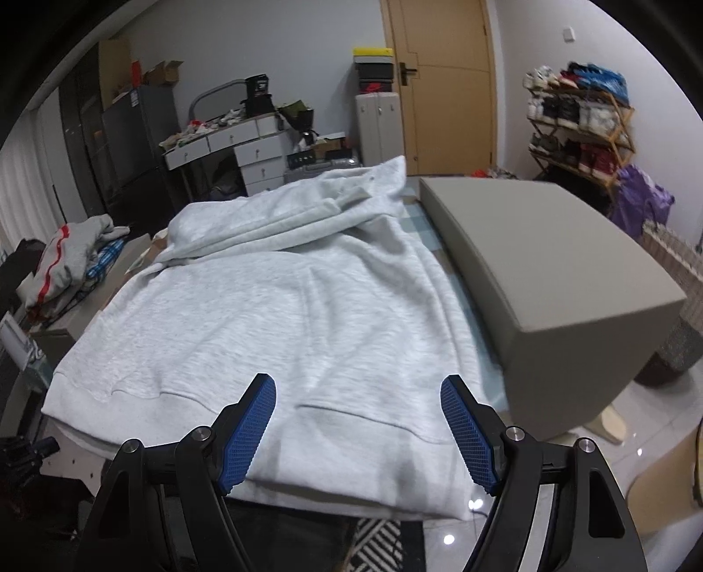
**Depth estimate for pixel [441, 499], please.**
Looks like 12.5 centimetres.

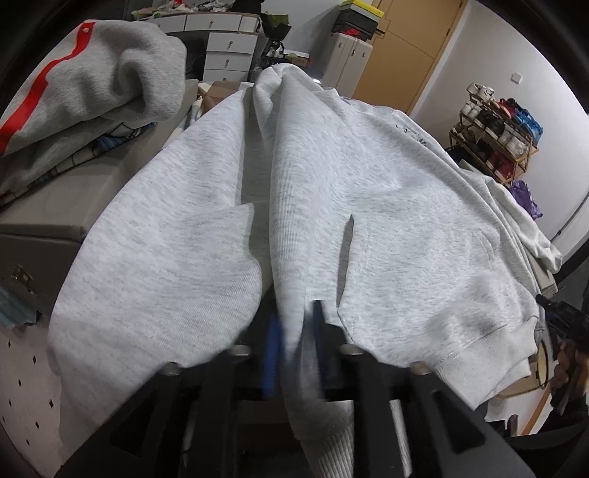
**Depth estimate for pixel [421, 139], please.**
Looks like 34.8 centimetres.

